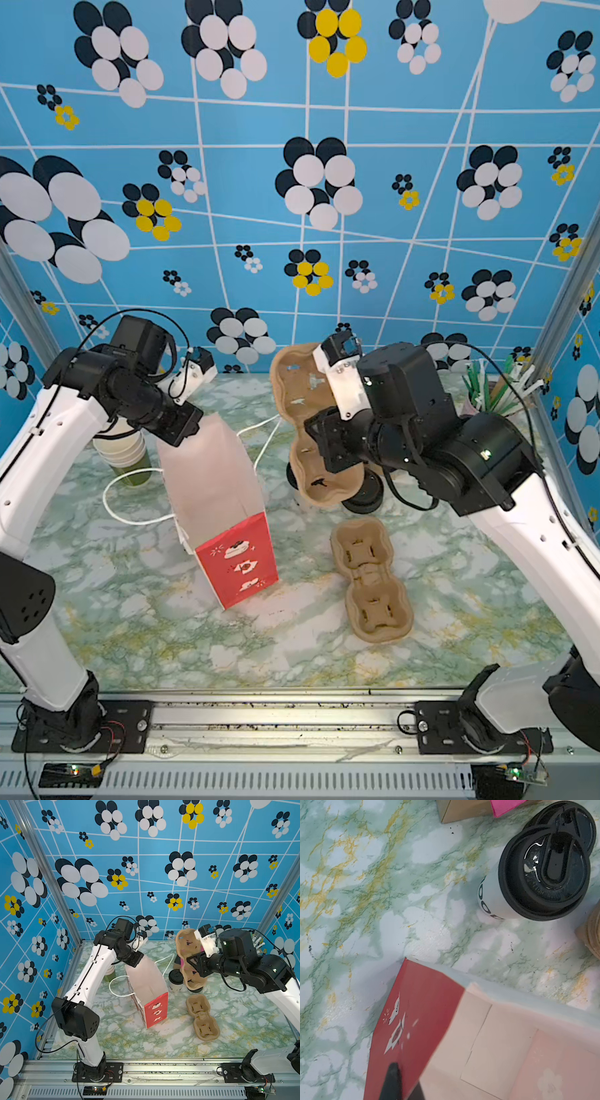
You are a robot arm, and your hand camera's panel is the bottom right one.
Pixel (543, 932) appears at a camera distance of 0.382 metres.
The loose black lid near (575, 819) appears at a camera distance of 0.341 metres.
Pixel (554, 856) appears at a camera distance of 0.246 metres.
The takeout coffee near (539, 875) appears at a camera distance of 0.244 metres.
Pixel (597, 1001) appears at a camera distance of 0.400 metres.
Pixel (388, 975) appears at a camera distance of 0.328 metres.
